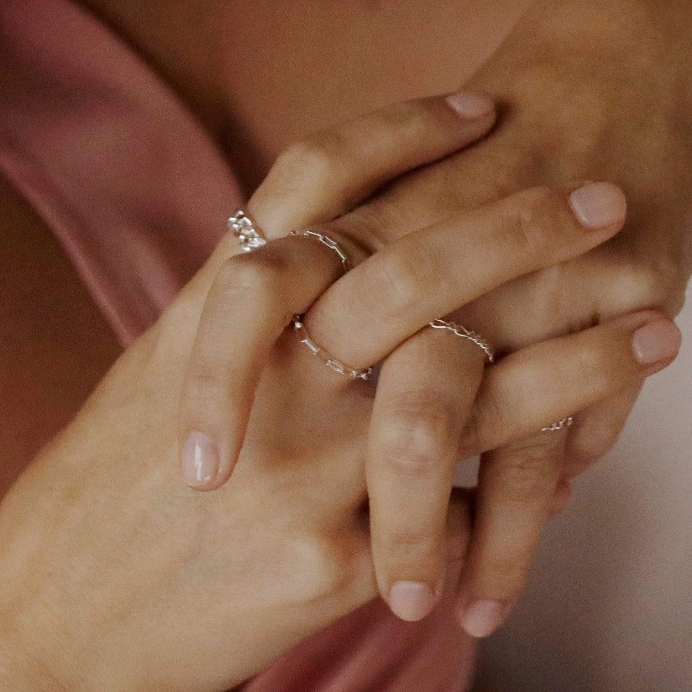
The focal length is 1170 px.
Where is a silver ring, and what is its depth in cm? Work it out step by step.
Position in the image: (327, 356)
Edge pixels: (293, 326), (367, 379)
Apparent size = sqrt((367 - 293)**2 + (379 - 326)**2) = 91 px
Real size ~ 1.9 cm
Depth = focal length * real size / apparent size = 1170 * 1.9 / 91 = 24.4 cm
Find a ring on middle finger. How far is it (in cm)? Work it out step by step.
Position in the image: (466, 335)
Edge pixels: (434, 320), (494, 354)
Apparent size = sqrt((494 - 434)**2 + (354 - 320)**2) = 69 px
Real size ~ 1.4 cm
Depth = focal length * real size / apparent size = 1170 * 1.4 / 69 = 23.7 cm
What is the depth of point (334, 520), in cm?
24.9
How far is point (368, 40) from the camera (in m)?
0.330
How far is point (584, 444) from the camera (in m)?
0.277
